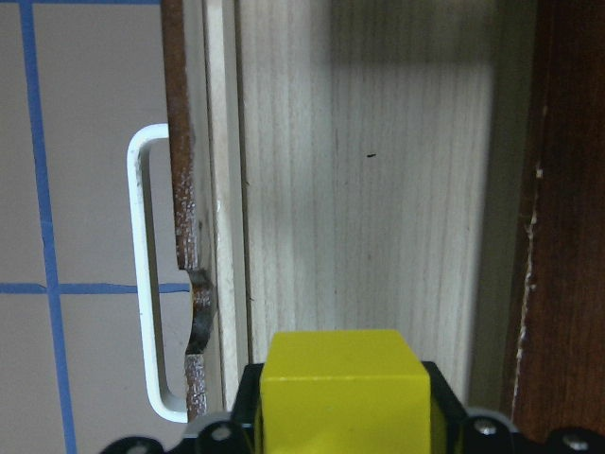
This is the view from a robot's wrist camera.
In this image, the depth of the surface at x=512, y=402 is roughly 19 cm.
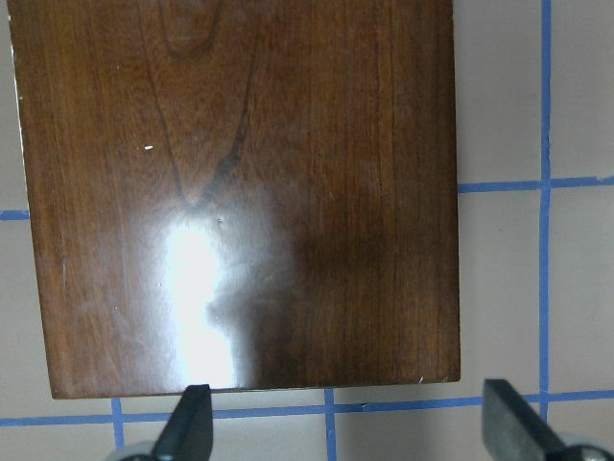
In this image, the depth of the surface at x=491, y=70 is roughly 47 cm.
